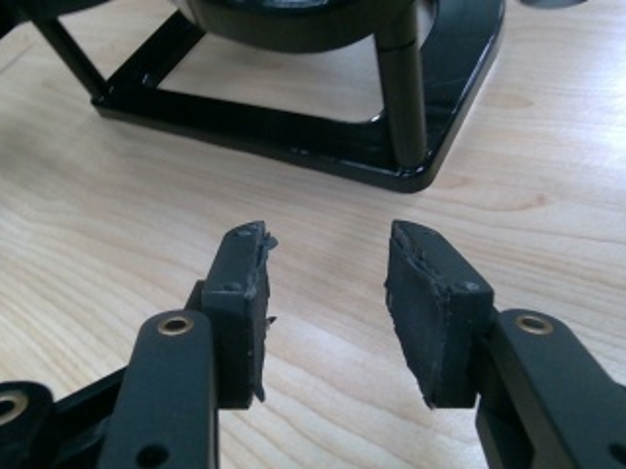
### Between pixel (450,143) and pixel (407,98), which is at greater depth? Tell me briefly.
Between pixel (450,143) and pixel (407,98), the one lying at greater depth is pixel (450,143).

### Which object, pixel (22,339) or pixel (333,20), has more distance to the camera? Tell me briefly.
Between pixel (22,339) and pixel (333,20), the object deeper in the scene is pixel (22,339).

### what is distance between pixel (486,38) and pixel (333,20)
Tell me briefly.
Pixel (486,38) and pixel (333,20) sit about 5.7 inches from each other.

